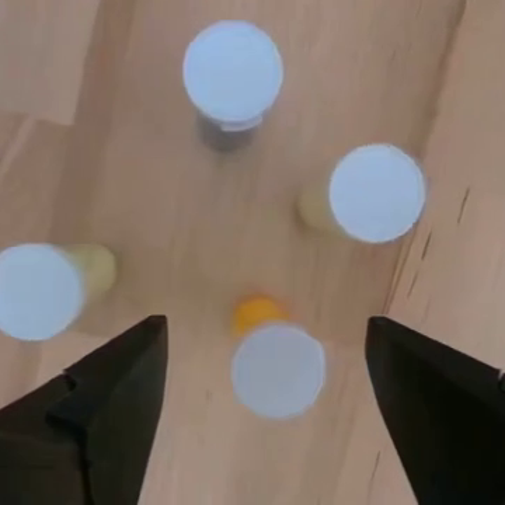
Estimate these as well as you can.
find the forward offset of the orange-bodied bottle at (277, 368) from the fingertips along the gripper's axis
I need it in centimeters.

1.0 centimetres

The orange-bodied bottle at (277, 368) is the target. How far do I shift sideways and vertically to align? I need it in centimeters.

0.2 centimetres to the right, 1.7 centimetres down

